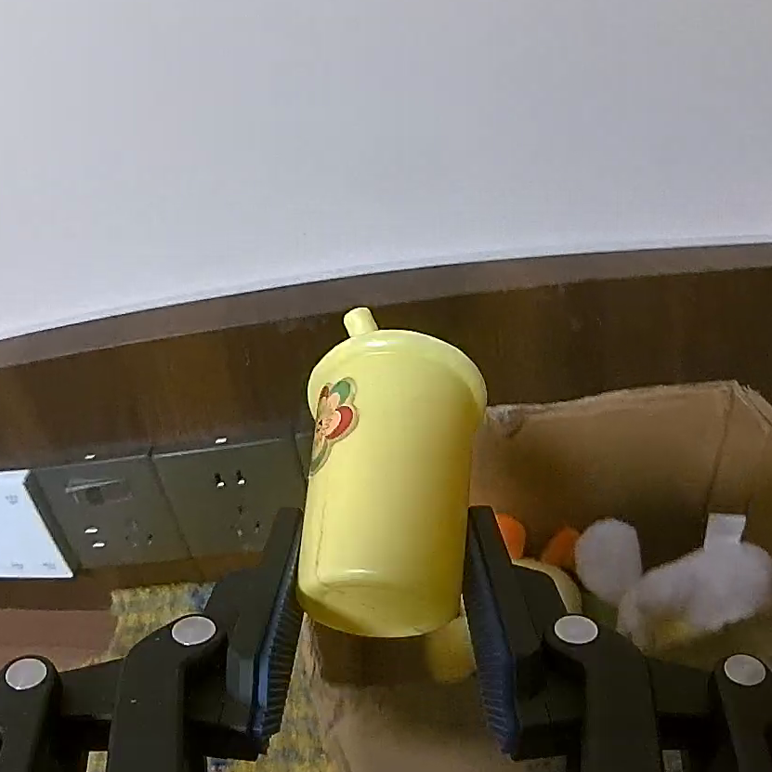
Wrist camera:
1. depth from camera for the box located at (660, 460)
29.2 centimetres
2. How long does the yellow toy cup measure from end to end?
6.2 centimetres
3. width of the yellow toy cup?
3.1 centimetres
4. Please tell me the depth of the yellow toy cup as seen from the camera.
11.1 centimetres
